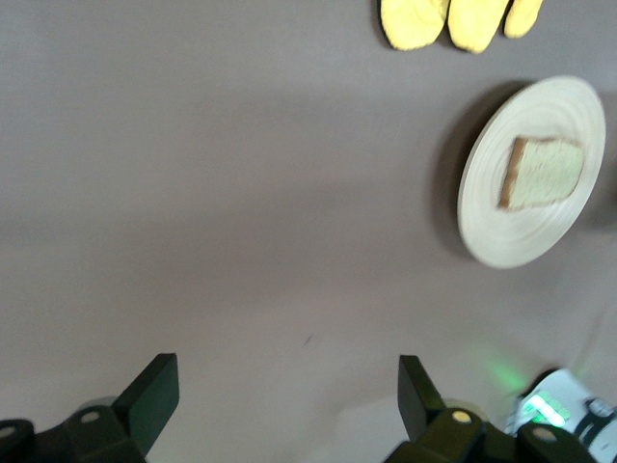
does the camera sit more than 30 cm from the plate at (501,231)
(1) Yes
(2) No
Answer: (1) Yes
How far away from the viewer does the point at (6,320) sit?
(1) 60 cm
(2) 18 cm
(3) 27 cm
(4) 40 cm
Answer: (4) 40 cm
Quick check: how far is the toast at (545,174) from the plate at (501,231)?
(1) 11 cm
(2) 5 cm
(3) 2 cm
Answer: (1) 11 cm
Looking at this photo, what's the depth of the point at (184,178)?
(1) 26 cm
(2) 42 cm
Answer: (2) 42 cm
I'd like the distance from the camera to the toast at (545,174).
(1) 60 cm
(2) 468 cm
(3) 118 cm
(4) 235 cm
Answer: (1) 60 cm
If I'm looking through this camera, how far away is the point at (364,318)?
(1) 61 cm
(2) 22 cm
(3) 13 cm
(4) 37 cm
Answer: (1) 61 cm
Depth comparison between the point at (88,62) and the point at (86,440): which is farther?
(1) the point at (88,62)
(2) the point at (86,440)
Answer: (1) the point at (88,62)
